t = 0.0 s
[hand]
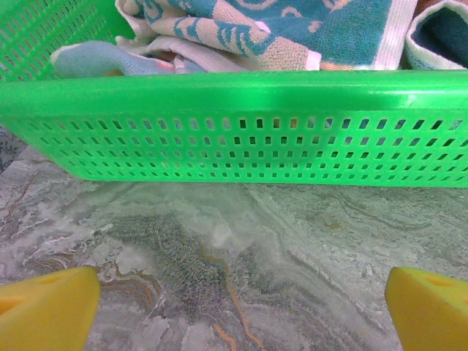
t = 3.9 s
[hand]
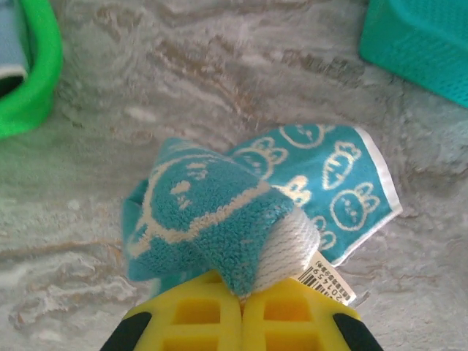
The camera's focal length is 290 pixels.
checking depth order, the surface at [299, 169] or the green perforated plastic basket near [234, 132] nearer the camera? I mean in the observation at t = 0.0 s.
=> the green perforated plastic basket near [234, 132]
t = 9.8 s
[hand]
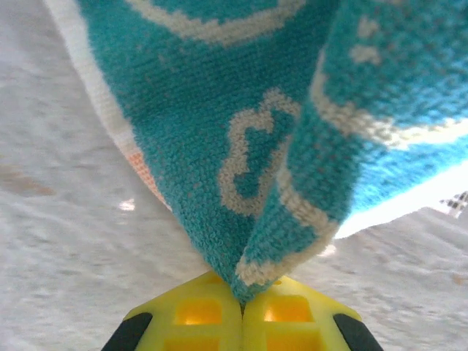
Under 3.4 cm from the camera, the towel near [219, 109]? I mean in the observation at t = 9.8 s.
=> no
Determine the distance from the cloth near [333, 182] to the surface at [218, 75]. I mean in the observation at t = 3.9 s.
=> 18.3 cm
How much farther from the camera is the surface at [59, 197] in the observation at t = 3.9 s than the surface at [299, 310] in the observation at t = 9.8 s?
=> 20.5 cm
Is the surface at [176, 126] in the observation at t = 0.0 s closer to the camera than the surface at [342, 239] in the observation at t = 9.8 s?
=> no
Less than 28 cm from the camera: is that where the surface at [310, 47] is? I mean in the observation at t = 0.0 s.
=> yes
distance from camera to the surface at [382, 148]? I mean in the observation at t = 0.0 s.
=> 13.5 cm
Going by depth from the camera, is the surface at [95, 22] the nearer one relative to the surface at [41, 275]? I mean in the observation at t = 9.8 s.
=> yes
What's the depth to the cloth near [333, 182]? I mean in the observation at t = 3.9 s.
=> 31.8 cm
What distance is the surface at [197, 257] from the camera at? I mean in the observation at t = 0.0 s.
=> 16.3 cm
